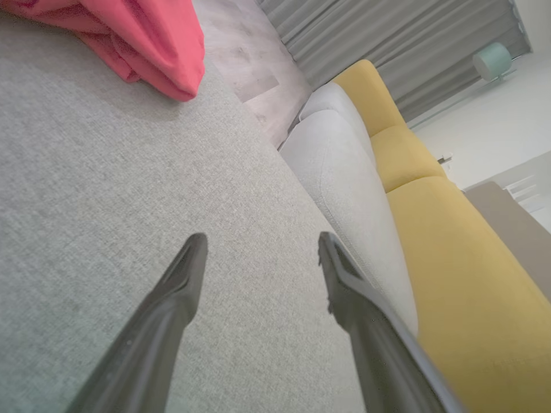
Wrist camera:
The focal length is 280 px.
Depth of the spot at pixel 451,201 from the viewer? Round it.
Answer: 1.29 metres
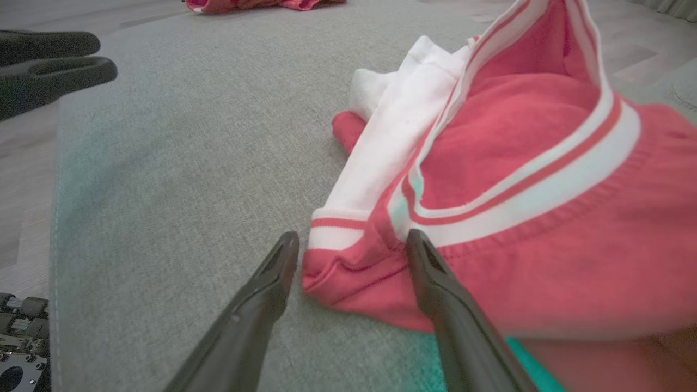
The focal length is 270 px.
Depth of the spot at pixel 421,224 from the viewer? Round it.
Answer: 0.11 metres
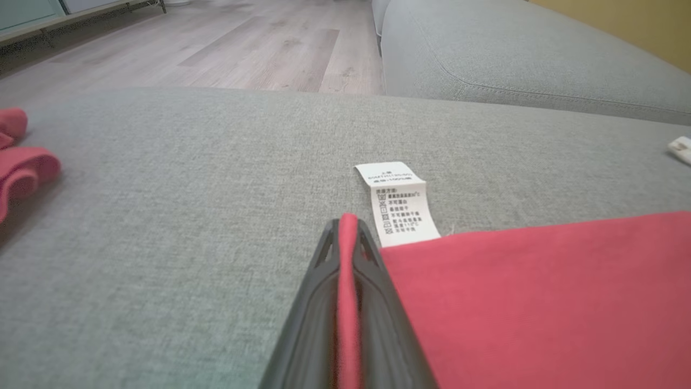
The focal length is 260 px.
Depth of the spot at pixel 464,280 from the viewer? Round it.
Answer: 0.10 metres
